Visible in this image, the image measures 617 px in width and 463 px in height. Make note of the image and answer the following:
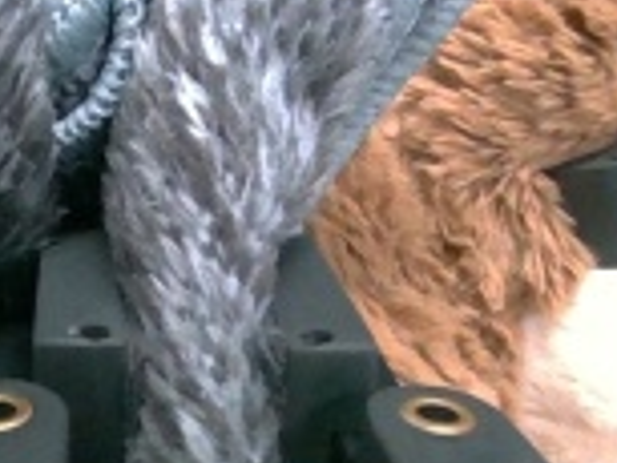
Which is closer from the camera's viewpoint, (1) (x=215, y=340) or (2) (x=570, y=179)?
(1) (x=215, y=340)

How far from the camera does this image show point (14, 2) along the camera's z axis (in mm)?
92

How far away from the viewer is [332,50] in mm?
95

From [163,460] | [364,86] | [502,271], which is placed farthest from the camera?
[502,271]

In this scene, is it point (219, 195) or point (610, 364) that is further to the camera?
point (610, 364)

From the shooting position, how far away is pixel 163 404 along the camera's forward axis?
80 mm

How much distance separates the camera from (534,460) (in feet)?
0.237

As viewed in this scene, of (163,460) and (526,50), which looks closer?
(163,460)

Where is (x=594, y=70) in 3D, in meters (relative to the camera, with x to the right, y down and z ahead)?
(0.054, -0.031, 0.191)

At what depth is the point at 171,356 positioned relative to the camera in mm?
81

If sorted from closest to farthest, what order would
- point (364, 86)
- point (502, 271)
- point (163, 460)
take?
point (163, 460) < point (364, 86) < point (502, 271)

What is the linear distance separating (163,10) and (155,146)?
0.57 inches

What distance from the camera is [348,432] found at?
3.26 inches

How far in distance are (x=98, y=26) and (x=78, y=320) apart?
35 mm

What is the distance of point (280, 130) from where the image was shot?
0.300 ft

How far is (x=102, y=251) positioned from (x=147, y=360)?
0.020 m

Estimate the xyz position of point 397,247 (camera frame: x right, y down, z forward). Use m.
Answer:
(0.016, 0.003, 0.178)

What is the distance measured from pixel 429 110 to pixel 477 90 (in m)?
0.010

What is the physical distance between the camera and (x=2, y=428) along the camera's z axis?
0.067 meters

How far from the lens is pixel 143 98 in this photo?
89 millimetres

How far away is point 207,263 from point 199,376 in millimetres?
11

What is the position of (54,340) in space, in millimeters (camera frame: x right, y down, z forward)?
(-23, 10, 77)
